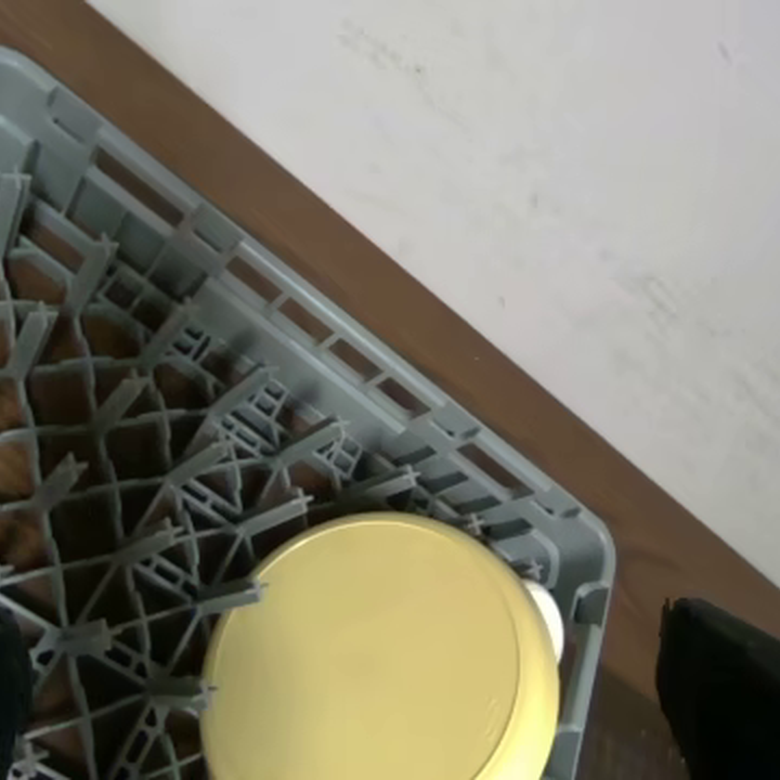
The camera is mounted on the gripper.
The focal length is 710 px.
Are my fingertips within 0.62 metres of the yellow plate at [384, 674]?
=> yes
